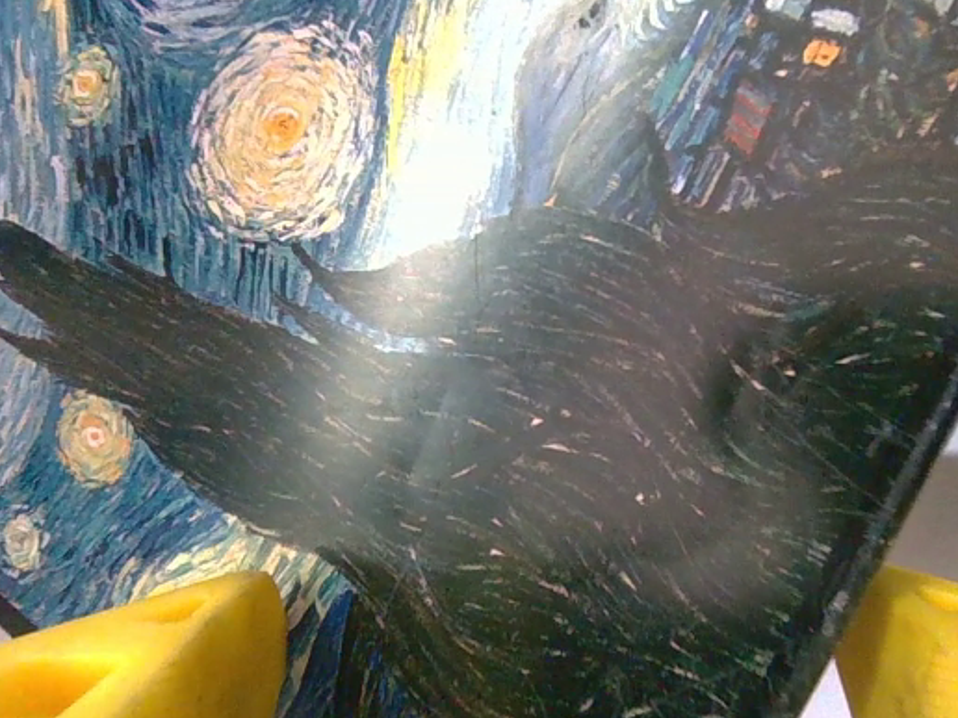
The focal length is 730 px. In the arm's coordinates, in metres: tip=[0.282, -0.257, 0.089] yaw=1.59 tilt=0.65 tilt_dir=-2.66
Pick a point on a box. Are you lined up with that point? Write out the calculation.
Box: pixel (509, 355)
Going straight down, the gripper lands at: (559, 606)
Error right in the picture ~ -0.001 m
Error up in the picture ~ 0.031 m
Picture right, in the arm's axes = (cos(yaw), sin(yaw)) = (cos(1.59), sin(1.59)) = (-0.019, 1.000)
Picture up, in the arm's axes = (-sin(yaw), cos(yaw)) = (-1.000, -0.019)
Move = error right * picture right + error up * picture up = -0.001 * (-0.019, 1.000) + 0.031 * (-1.000, -0.019) = (-0.031, -0.002) m
Target = tip + move = (0.282, -0.257) + (-0.031, -0.002) = (0.251, -0.259) m
Distance to move = sqrt((-0.031)**2 + (-0.002)**2) = 0.031 m
Lined up (within 0.02 m)? 0.031 >= 0.02, so no
